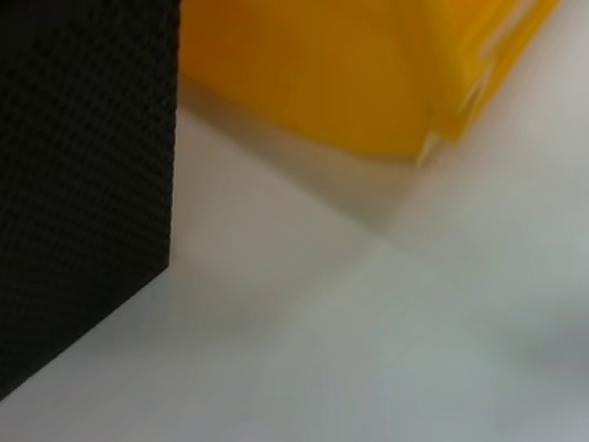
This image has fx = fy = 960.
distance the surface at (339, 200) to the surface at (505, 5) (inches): 2.7
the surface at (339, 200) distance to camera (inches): 10.1
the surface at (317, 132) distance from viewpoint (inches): 10.0
